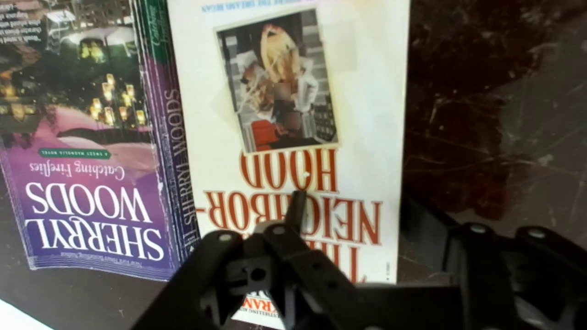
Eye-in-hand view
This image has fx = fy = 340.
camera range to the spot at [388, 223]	6.1 inches
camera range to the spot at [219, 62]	6.0 inches
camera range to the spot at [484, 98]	5.6 inches
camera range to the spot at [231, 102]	6.2 inches
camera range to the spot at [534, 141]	5.6 inches
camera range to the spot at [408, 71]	5.8 inches
